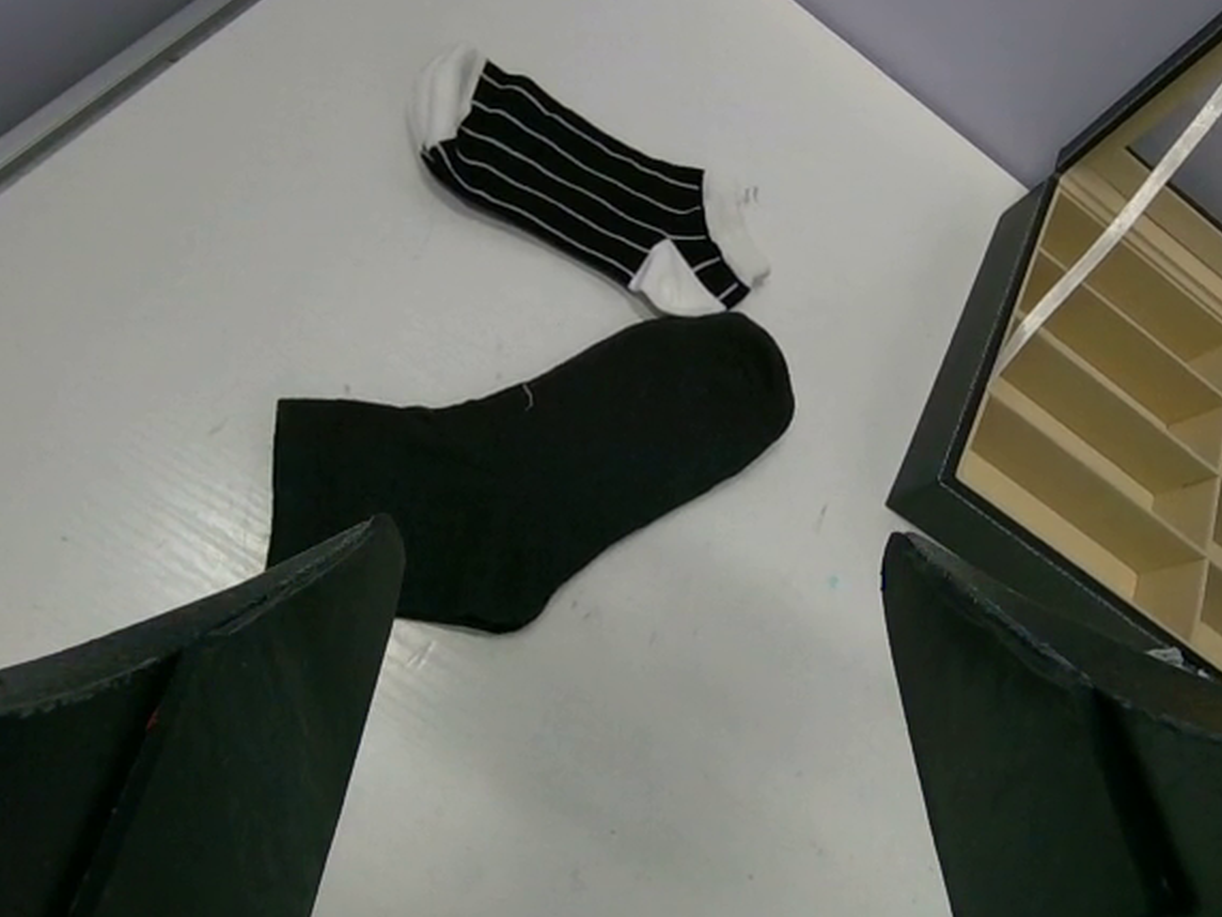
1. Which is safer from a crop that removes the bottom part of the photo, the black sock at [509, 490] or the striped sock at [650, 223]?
The striped sock
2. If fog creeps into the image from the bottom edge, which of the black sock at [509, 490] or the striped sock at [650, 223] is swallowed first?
The black sock
